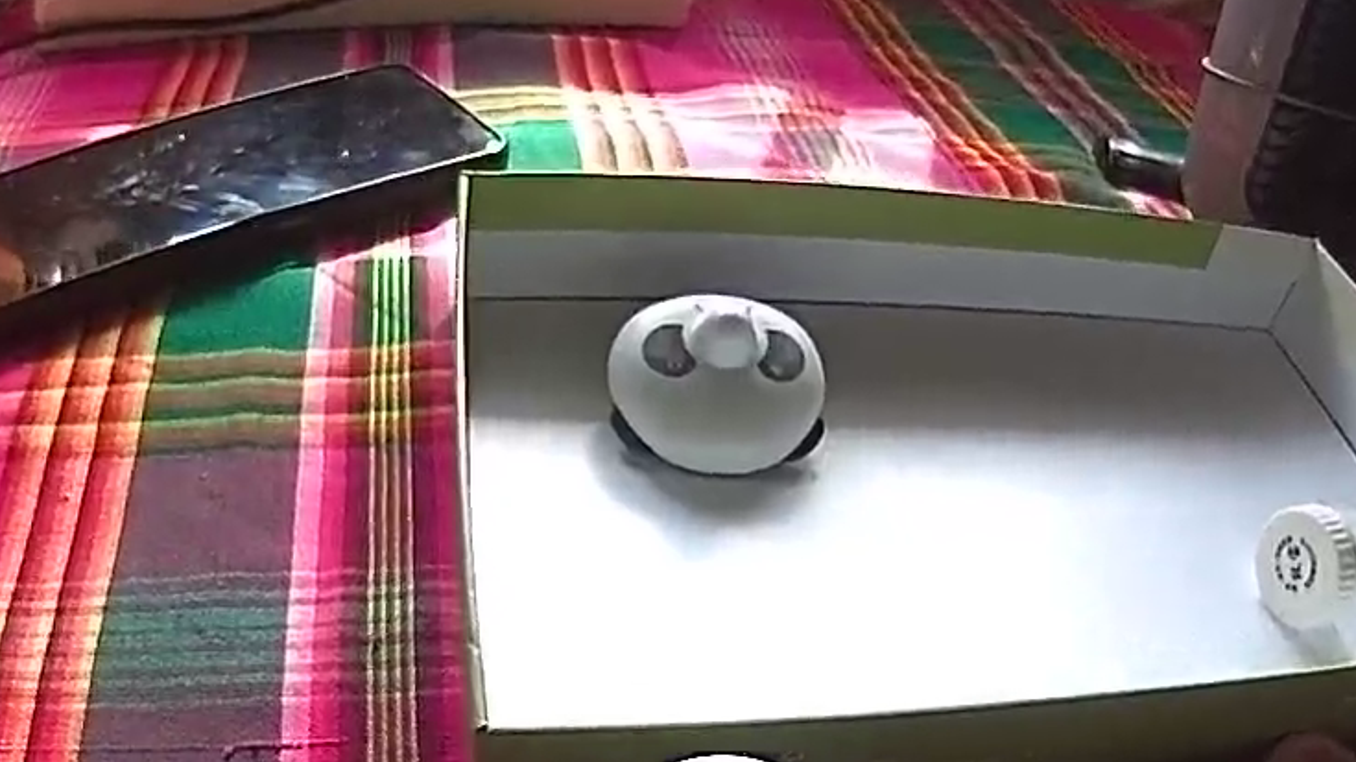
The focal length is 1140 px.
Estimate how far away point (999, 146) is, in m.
0.38
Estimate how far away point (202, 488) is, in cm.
21.2
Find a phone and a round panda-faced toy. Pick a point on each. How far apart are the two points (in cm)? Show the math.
Phone: at (285, 170), depth ≈ 27.7 cm
Round panda-faced toy: at (716, 386), depth ≈ 22.9 cm
Offset in the image plane ≈ 13.3 cm
Depth offset = 27.7 - 22.9 = 4.8 cm
Total distance = sqrt(offset in the image plane^2 + depth offset^2) = sqrt(13.3^2 + 4.8^2) = 14.1 cm
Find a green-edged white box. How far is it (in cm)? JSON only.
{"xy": [1002, 585], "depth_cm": 22.6}
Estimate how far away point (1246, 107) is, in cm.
31.7
